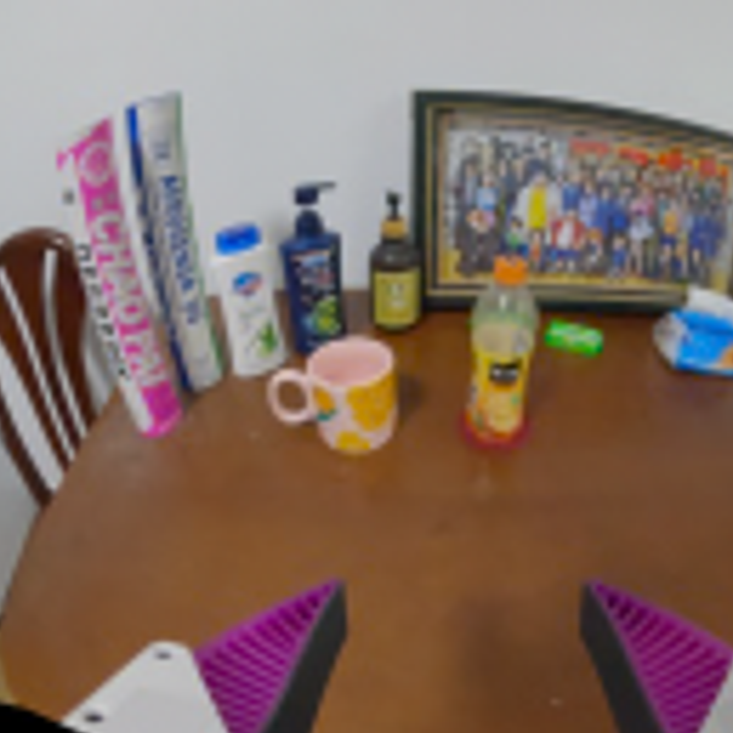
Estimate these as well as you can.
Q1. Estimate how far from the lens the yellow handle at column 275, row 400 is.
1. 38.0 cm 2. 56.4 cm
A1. 2. 56.4 cm

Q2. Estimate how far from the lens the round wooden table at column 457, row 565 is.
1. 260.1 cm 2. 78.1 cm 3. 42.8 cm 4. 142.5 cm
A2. 3. 42.8 cm

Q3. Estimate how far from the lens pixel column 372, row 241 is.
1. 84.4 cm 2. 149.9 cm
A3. 1. 84.4 cm

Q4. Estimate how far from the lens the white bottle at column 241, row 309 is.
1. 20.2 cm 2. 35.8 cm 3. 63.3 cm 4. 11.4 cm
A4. 3. 63.3 cm

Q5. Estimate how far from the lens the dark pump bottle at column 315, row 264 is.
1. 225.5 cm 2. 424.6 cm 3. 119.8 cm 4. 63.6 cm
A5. 4. 63.6 cm

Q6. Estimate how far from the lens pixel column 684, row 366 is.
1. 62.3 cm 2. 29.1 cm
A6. 1. 62.3 cm

